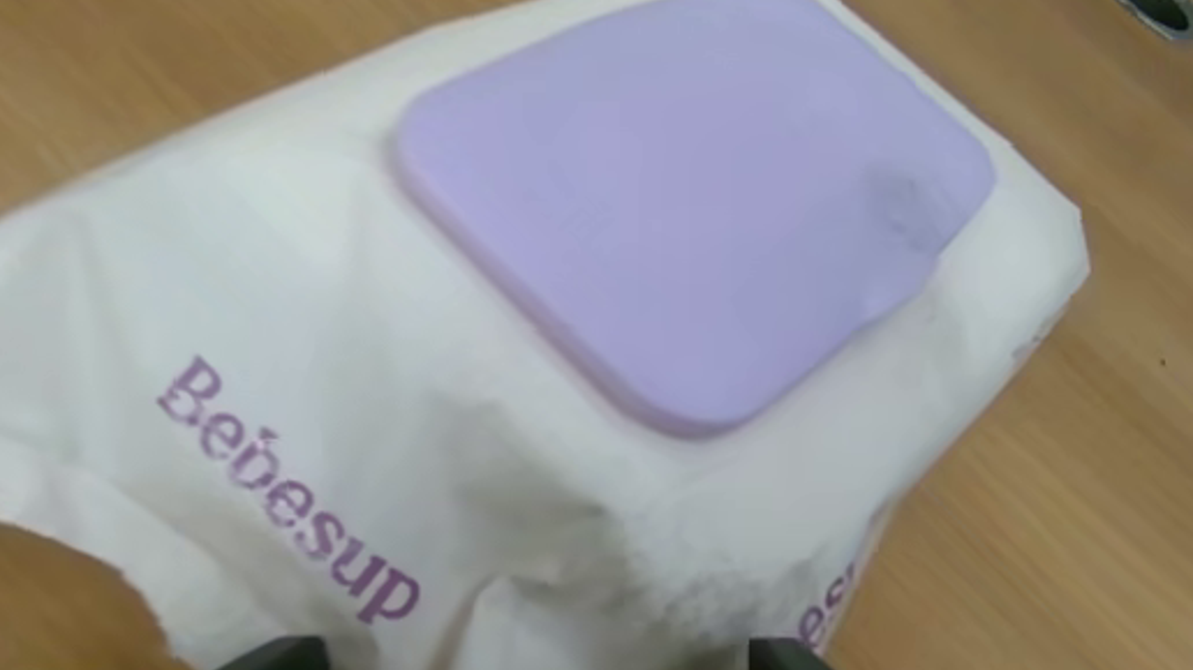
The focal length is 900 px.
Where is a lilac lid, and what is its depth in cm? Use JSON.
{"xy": [699, 176], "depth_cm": 13.8}
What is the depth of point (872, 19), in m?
0.358
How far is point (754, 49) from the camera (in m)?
0.162
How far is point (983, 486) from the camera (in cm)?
24.5
